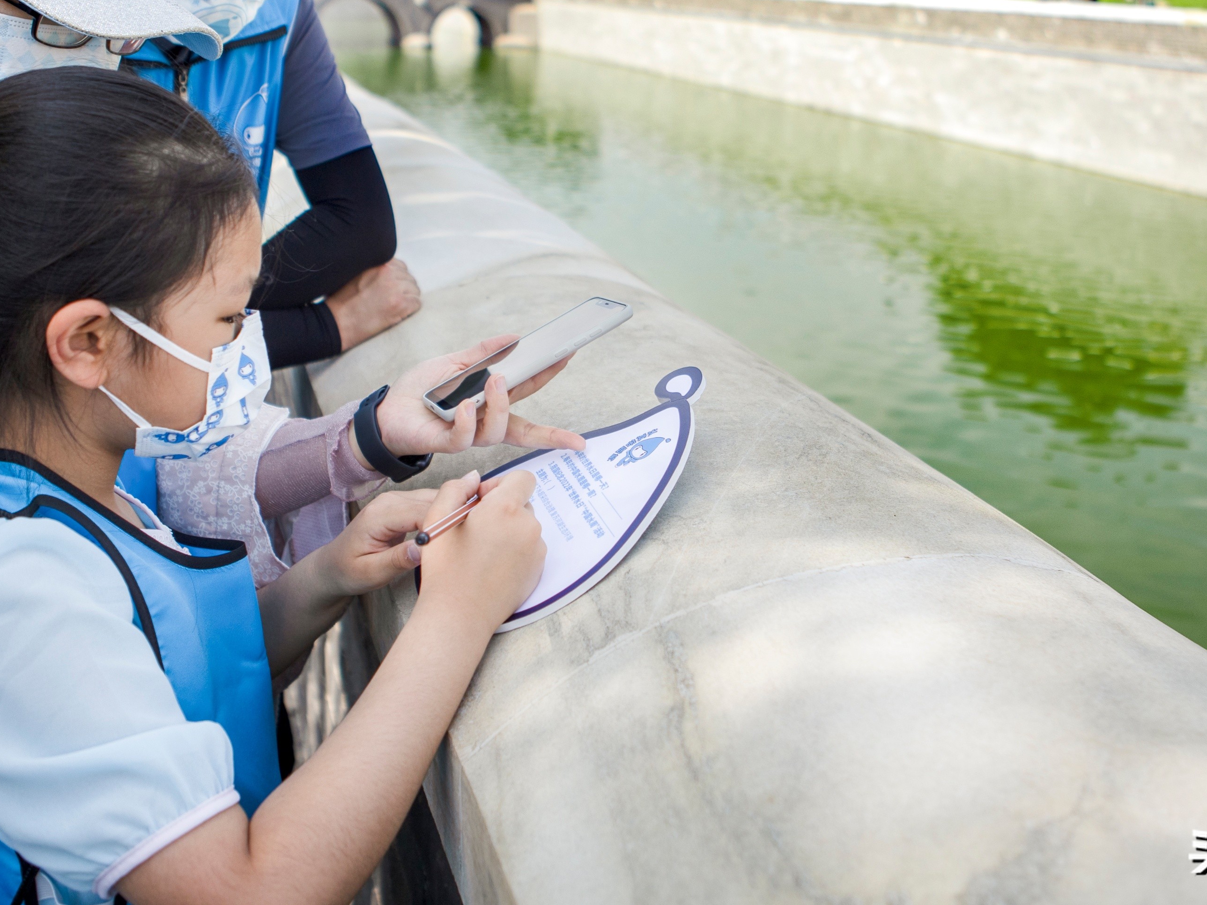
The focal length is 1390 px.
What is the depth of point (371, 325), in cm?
130.7
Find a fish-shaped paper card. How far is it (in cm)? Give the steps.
Location: (604, 493)
Opposite edges: (502, 630), (695, 369)
Size in pixels = sqrt((695 - 502)^2 + (630 - 369)^2) = 325 px
Physical size: about 20.8 cm
Depth = focal length * physical size / size in pixels = 1390 * 20.8 / 325 = 89.0 cm
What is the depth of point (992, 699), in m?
0.66
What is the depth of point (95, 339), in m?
0.77
